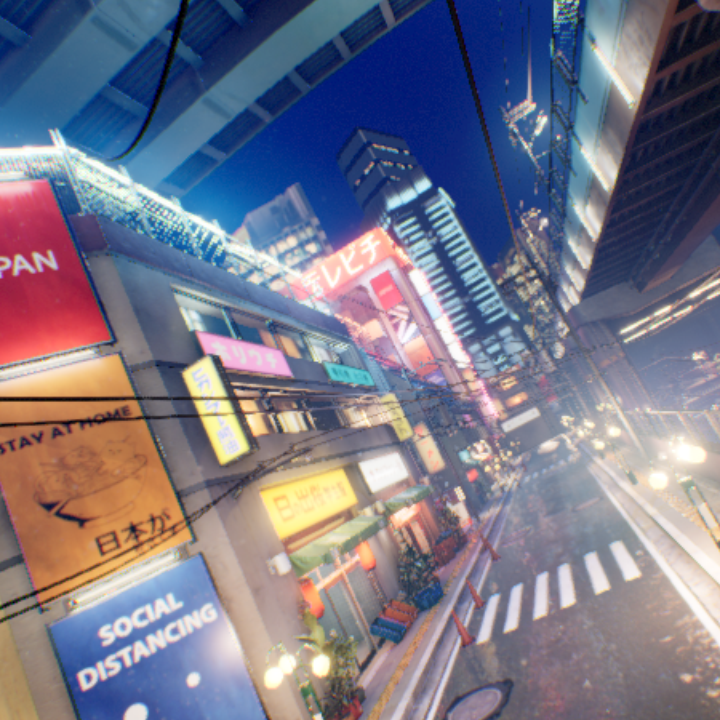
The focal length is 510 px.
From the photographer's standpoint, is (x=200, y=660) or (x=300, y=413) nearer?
(x=200, y=660)

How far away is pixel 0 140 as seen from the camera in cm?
2225

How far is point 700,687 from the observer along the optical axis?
610cm

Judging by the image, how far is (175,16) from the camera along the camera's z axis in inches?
807

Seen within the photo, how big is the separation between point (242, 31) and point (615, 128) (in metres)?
17.3

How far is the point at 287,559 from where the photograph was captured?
37.9 ft

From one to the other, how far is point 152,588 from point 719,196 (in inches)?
830

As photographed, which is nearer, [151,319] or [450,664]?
[450,664]

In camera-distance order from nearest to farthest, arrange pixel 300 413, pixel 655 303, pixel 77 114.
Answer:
pixel 300 413
pixel 77 114
pixel 655 303

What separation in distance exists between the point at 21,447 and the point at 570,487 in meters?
23.6

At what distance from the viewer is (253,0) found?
22833mm

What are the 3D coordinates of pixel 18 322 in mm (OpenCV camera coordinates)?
(-6914, -725, 11240)

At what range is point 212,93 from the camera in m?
24.2

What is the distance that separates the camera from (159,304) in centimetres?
1341

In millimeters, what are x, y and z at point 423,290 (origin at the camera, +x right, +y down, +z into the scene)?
(8042, -8348, 62625)

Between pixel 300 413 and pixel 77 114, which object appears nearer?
pixel 300 413

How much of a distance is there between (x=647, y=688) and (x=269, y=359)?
1323 cm

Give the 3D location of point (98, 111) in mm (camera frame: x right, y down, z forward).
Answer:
(-11575, -11092, 24713)

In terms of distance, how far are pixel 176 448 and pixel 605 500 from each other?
51.6 ft

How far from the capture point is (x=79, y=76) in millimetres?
21131

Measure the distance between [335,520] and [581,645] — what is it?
360 inches

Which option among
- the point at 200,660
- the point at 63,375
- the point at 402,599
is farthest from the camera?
the point at 402,599

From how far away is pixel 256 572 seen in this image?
1115 cm
